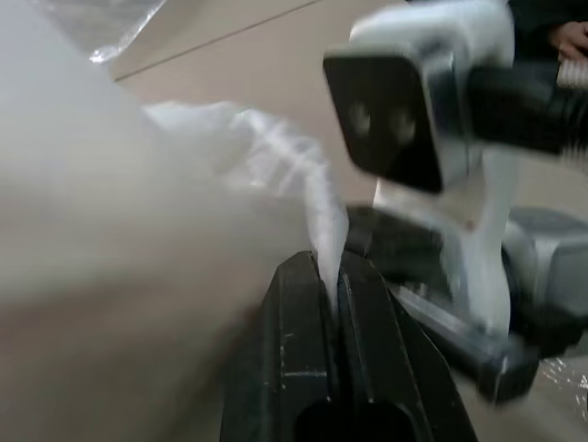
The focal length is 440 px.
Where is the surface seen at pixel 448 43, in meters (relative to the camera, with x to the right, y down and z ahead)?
(0.034, -0.039, 0.100)

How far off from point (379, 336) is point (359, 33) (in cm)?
8.1

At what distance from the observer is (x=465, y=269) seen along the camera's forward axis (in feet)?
0.431

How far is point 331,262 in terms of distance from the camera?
92mm

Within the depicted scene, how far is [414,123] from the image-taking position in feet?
0.350

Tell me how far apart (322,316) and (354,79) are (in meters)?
0.069

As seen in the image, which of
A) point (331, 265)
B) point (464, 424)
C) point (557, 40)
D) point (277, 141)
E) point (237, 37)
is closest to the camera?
point (464, 424)

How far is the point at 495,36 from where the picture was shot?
0.342ft

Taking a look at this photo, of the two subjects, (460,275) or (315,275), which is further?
(460,275)

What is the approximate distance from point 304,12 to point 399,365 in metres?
0.403

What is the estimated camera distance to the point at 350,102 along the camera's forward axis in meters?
0.120

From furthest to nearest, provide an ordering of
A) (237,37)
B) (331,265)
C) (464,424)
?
1. (237,37)
2. (331,265)
3. (464,424)

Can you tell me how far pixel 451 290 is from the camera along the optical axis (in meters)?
0.135

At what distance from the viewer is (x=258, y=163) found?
12.1cm

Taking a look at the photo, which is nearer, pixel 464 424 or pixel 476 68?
pixel 464 424

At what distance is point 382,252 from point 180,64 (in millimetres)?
225

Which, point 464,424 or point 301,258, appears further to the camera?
point 301,258

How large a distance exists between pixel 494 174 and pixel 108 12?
284mm

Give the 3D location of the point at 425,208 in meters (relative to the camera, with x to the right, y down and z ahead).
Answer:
(0.040, -0.004, 0.136)

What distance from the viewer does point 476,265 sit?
5.13 inches

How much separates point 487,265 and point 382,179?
0.132 ft

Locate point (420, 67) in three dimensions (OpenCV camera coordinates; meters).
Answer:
(0.027, -0.033, 0.097)

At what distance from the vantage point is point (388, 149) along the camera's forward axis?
0.389 ft
